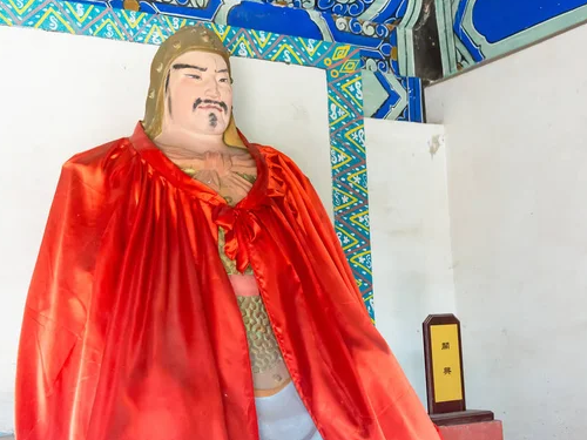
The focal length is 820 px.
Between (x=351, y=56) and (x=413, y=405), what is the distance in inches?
55.8

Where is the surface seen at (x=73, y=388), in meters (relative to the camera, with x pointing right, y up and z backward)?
(-0.43, -0.33, -1.60)

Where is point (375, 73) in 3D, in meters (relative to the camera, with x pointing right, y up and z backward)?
(0.31, 0.57, -3.16)

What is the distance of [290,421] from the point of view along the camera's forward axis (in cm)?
168

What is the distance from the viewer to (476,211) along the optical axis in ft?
9.77

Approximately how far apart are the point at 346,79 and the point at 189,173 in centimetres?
107

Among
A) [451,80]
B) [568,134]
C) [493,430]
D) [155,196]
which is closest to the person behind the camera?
[155,196]

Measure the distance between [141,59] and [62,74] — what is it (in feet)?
0.77

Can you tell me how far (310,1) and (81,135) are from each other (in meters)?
1.11

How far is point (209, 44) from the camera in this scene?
6.45 ft

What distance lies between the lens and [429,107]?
3.22 metres

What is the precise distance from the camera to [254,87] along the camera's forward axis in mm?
2568

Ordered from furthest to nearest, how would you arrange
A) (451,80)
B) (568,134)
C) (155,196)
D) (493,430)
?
(451,80), (568,134), (493,430), (155,196)

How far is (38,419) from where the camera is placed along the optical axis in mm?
1590

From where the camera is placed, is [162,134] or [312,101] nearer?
[162,134]

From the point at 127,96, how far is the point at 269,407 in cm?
111

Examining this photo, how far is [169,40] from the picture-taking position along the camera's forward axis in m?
1.97

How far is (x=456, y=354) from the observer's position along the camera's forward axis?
7.46ft

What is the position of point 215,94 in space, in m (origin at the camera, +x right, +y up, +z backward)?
(-0.18, 0.30, -1.94)

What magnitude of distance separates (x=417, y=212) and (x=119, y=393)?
5.84ft

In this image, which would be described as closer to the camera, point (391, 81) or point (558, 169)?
point (558, 169)

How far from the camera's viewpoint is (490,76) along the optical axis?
292 centimetres

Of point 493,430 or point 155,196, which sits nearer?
point 155,196
